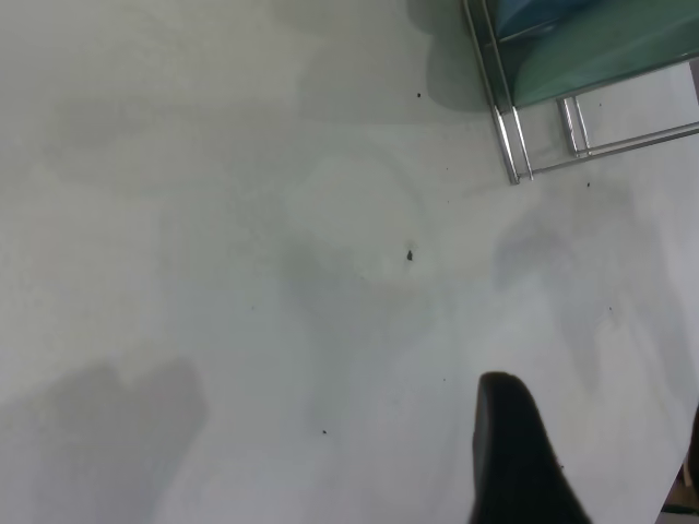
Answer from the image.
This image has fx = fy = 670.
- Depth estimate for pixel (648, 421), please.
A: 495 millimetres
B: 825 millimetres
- A: 495 millimetres
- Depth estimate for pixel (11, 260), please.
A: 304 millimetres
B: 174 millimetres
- B: 174 millimetres
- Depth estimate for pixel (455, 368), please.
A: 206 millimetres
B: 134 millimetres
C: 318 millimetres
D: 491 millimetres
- C: 318 millimetres
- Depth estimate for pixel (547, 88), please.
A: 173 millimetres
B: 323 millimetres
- B: 323 millimetres
